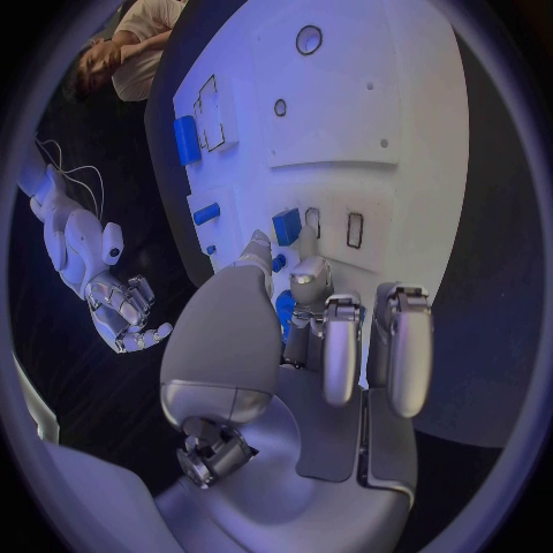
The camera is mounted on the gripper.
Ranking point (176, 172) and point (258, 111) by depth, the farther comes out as point (176, 172).
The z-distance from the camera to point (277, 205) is 0.149m.
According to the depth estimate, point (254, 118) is 0.124m from the camera.
